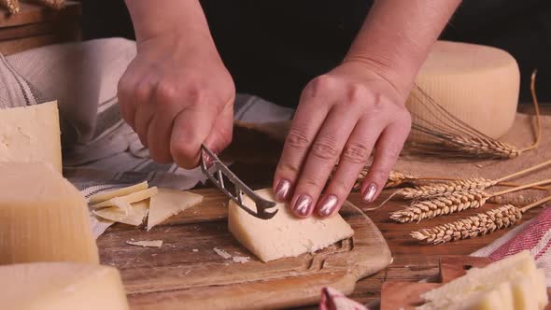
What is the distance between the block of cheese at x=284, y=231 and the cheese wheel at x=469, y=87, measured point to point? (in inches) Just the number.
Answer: 13.9
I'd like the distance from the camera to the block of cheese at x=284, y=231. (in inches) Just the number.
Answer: 40.3
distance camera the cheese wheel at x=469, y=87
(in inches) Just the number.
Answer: 50.2
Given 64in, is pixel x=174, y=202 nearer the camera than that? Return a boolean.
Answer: True
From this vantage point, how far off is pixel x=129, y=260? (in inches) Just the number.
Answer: 39.7
